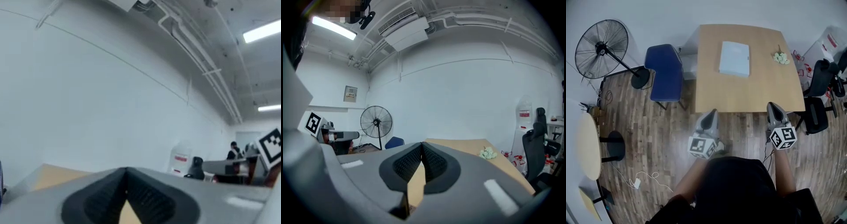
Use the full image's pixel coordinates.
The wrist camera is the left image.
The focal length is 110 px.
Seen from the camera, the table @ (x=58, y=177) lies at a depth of 0.767 m.
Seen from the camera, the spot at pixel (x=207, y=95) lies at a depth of 3.460 m.
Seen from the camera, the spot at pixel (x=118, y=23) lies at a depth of 1.674 m.
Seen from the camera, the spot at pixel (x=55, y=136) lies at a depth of 0.946 m.
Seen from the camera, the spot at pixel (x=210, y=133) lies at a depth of 3.390 m.
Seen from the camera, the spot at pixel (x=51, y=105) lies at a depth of 0.959 m.
